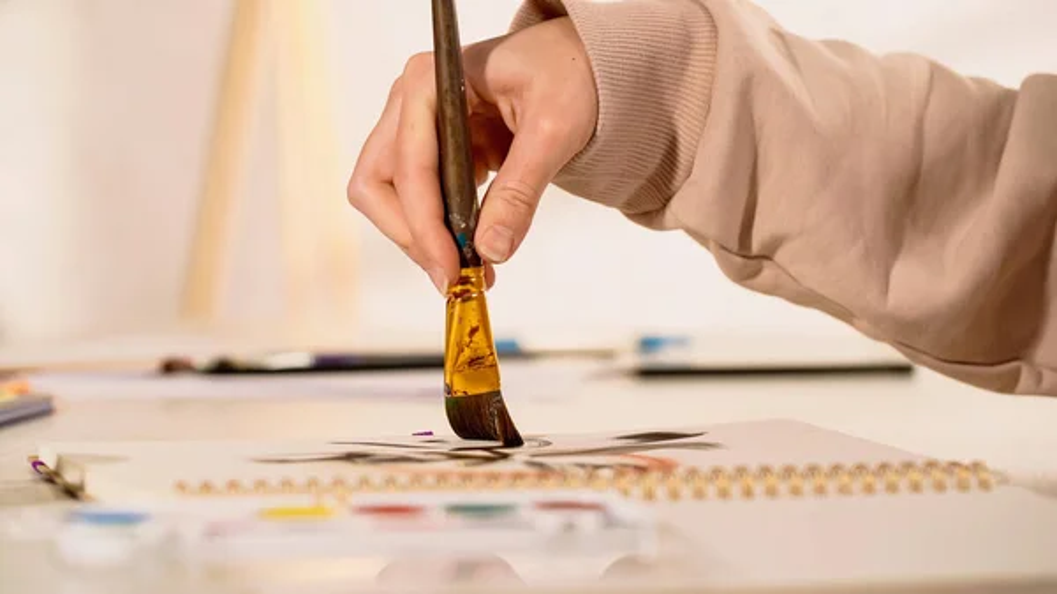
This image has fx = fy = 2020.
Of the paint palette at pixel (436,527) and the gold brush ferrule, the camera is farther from the gold brush ferrule.
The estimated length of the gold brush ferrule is 5.0 cm.
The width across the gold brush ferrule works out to 1.9 cm.
